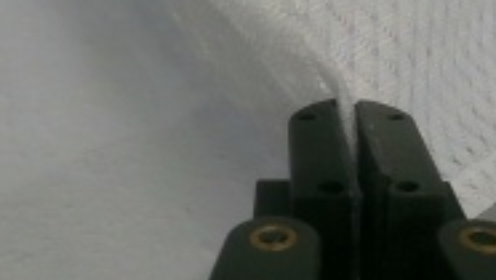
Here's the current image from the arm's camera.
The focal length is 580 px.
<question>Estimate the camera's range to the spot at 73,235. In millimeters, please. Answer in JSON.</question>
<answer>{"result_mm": 122}</answer>
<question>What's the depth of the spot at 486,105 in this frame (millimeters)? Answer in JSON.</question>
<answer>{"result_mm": 166}</answer>
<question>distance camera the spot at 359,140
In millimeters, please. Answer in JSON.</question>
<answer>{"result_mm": 107}</answer>
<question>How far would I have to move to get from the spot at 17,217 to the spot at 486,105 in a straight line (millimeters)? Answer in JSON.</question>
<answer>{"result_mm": 128}</answer>
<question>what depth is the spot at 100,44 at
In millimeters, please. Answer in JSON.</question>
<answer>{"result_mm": 142}</answer>
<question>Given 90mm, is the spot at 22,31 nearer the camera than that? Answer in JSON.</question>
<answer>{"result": false}</answer>
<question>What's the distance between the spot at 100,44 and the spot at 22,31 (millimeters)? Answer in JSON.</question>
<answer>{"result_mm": 17}</answer>
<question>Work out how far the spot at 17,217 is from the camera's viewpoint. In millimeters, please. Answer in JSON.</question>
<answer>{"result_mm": 121}</answer>
